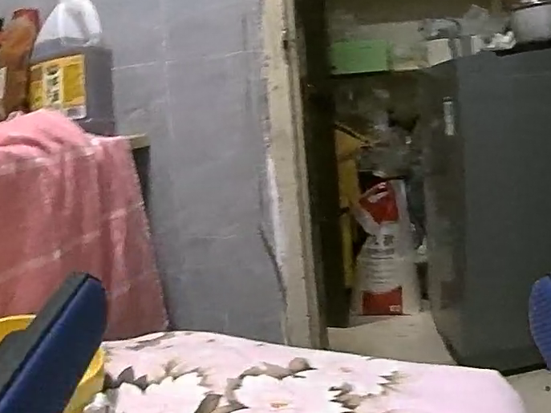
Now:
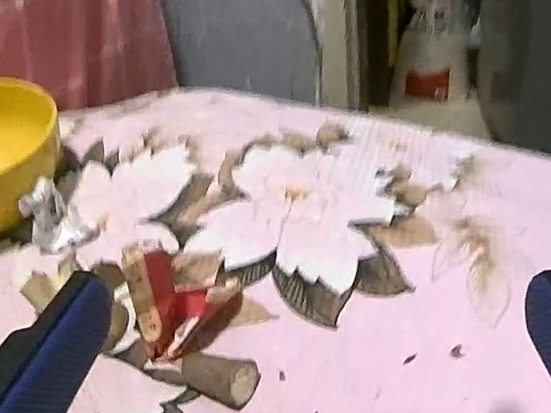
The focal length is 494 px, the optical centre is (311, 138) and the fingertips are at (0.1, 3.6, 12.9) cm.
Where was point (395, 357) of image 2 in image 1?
out of view
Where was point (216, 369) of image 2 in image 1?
out of view
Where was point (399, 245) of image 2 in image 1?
out of view
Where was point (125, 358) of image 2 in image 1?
out of view
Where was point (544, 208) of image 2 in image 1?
[444, 400]
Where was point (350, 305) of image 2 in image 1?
out of view
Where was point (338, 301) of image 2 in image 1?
out of view
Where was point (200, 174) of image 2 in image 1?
[211, 394]
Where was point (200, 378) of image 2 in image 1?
out of view
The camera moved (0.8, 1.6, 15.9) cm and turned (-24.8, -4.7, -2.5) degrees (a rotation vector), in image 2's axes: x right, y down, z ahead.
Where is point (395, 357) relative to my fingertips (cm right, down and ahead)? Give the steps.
Same point in image 1: out of view, so can't triangulate
Depth ≈ 17.8 cm
Right of the camera ≈ 3.3 cm
Down from the camera ≈ 8.6 cm
From the fingertips = (right, down, depth) - fingertips = (3.3, 8.6, 17.8) - (0.1, 3.6, 12.9) = (3.2, 5.0, 4.9) cm
If I closed now, would that point be between the fingertips? no
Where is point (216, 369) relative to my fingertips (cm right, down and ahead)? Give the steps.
Same point in image 1: out of view, so can't triangulate
Depth ≈ 17.7 cm
Right of the camera ≈ -3.8 cm
Down from the camera ≈ 9.1 cm
From the fingertips = (right, down, depth) - fingertips = (-3.8, 9.1, 17.7) - (0.1, 3.6, 12.9) = (-3.9, 5.5, 4.8) cm
If I closed now, would that point be between the fingertips? no
